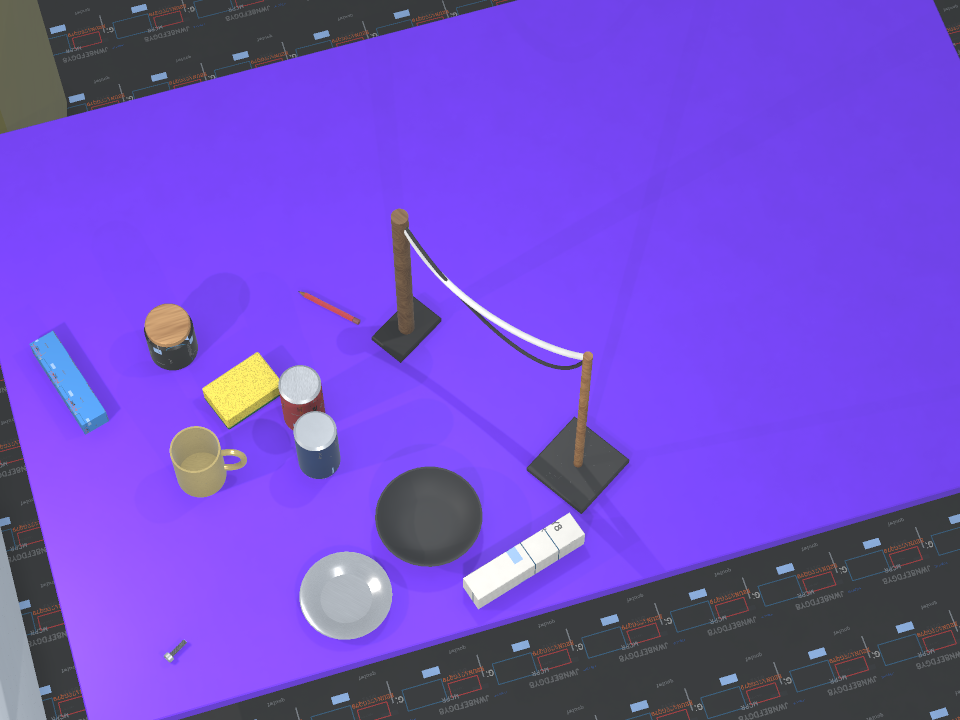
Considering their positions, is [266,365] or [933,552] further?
[933,552]

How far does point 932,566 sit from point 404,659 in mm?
1005

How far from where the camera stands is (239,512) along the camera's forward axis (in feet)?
12.705

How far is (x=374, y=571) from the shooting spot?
12.522ft

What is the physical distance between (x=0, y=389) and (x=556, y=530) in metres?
1.480

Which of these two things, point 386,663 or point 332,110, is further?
point 386,663

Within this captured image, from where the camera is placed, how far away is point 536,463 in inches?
153.18

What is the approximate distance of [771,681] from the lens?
4.592 metres

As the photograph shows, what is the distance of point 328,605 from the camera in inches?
149.78

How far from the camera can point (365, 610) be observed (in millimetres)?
3801

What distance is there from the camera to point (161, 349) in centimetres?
390.1

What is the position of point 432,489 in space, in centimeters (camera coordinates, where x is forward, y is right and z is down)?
(387.5, -7.4, 20.1)

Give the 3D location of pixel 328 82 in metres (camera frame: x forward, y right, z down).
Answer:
(4.198, -0.255, -0.467)

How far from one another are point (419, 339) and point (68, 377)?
0.557 m

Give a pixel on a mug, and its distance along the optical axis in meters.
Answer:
(201,461), 3.904 meters

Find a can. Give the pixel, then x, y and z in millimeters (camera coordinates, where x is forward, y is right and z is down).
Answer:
[300,393], at (3824, -275, 51)

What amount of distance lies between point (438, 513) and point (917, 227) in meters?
0.927

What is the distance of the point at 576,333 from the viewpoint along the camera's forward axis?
13.128ft

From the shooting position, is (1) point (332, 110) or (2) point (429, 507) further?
(1) point (332, 110)
